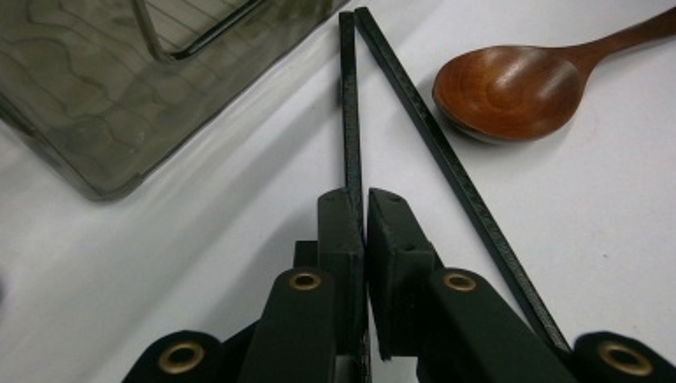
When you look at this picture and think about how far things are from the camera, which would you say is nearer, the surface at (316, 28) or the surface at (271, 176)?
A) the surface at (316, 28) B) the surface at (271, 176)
B) the surface at (271, 176)
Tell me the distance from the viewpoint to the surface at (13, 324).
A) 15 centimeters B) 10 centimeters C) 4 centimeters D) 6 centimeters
B) 10 centimeters
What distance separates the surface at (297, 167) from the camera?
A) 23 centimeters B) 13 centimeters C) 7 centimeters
B) 13 centimeters
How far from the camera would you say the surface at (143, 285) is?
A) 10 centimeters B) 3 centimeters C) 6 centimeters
A) 10 centimeters
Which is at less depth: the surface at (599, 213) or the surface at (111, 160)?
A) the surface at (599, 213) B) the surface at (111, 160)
B) the surface at (111, 160)
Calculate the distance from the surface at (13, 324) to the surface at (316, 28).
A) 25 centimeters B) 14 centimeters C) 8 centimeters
B) 14 centimeters
